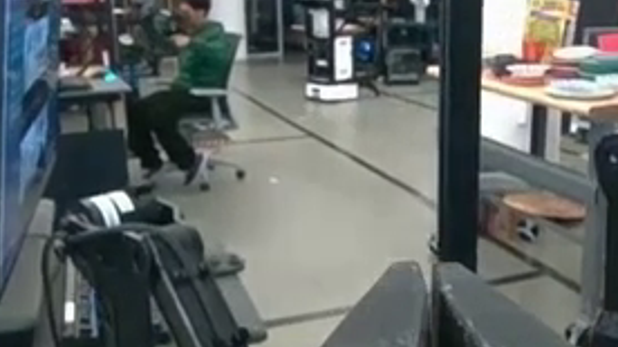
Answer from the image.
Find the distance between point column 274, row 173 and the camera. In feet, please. 16.8
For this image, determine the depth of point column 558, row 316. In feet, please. 9.8
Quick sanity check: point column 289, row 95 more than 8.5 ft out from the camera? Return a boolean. true
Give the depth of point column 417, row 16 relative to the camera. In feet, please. 18.1
